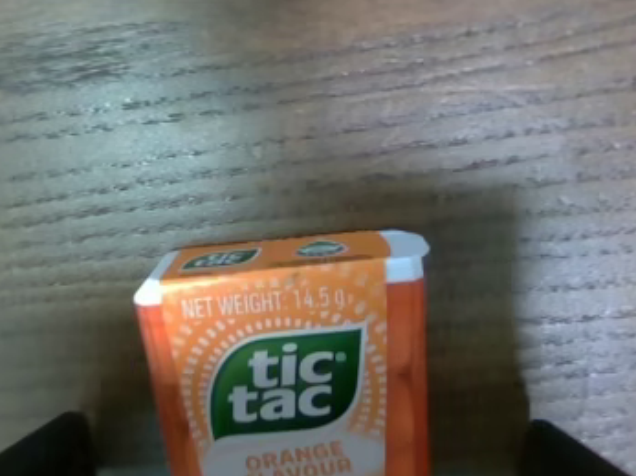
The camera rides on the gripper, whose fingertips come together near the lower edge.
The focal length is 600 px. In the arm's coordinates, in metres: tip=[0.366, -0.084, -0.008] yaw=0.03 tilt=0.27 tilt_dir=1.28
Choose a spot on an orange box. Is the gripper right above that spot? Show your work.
Orange box: pixel (290, 390)
Where the gripper would land: (295, 455)
Offset right in the image ≈ 0.000 m
Offset up in the image ≈ 0.018 m
Image right, in the arm's axes = (cos(yaw), sin(yaw)) = (cos(0.03), sin(0.03)) = (1.000, 0.030)
Image up, in the arm's axes = (-sin(yaw), cos(yaw)) = (-0.030, 1.000)
Move = offset right * image right + offset up * image up = 0.000 * (1.000, 0.030) + 0.018 * (-0.030, 1.000) = (-0.001, 0.018) m
New position = tip + move = (0.366, -0.084) + (-0.001, 0.018) = (0.365, -0.066) m
Length of the move = sqrt((-0.001)^2 + 0.018^2) = 0.018 m
Lined up (within 0.02 m)? 0.018 < 0.02, so yes
